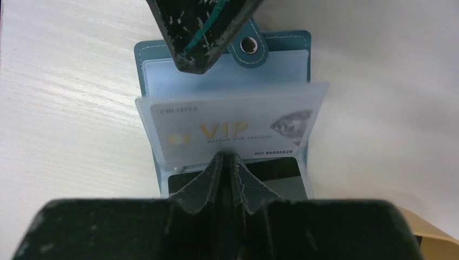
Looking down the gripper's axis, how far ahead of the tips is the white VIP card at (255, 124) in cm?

0.9

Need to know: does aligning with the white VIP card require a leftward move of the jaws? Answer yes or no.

No

